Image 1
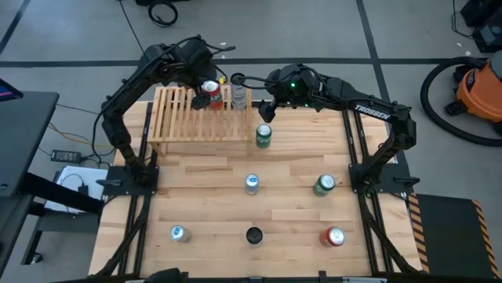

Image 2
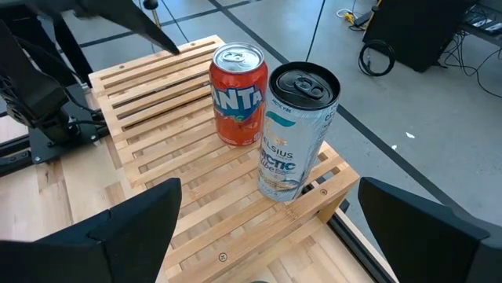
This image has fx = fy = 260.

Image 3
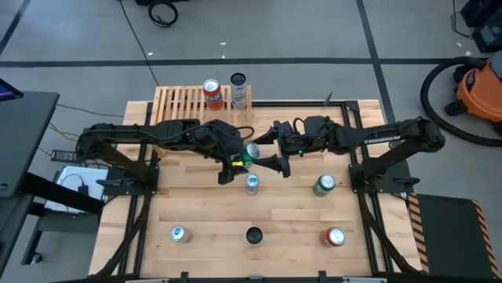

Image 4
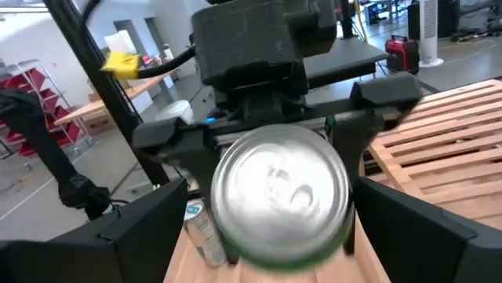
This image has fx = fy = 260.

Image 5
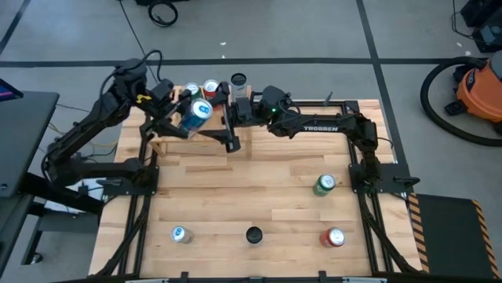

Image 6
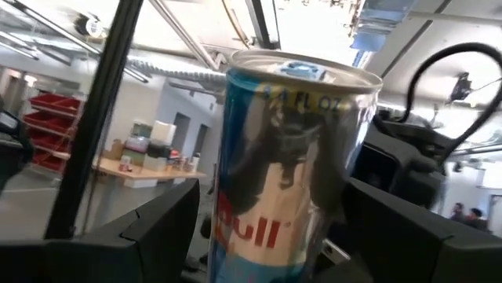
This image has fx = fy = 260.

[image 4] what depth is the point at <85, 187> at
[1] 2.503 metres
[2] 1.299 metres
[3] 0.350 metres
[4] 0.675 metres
[4] 0.675 metres
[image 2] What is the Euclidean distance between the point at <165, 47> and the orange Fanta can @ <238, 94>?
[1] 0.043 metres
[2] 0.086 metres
[2] 0.086 metres
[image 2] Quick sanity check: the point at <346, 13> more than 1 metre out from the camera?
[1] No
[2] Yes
[2] Yes
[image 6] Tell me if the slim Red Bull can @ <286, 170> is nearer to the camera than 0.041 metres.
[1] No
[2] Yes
[1] No
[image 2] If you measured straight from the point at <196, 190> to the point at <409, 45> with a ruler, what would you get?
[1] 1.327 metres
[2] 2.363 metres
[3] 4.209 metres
[2] 2.363 metres
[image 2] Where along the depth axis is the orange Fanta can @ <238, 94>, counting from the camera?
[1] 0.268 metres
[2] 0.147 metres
[1] 0.268 metres
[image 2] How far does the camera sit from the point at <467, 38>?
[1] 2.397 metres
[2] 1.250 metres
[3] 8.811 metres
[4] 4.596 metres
[1] 2.397 metres
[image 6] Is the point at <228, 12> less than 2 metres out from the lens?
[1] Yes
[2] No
[2] No
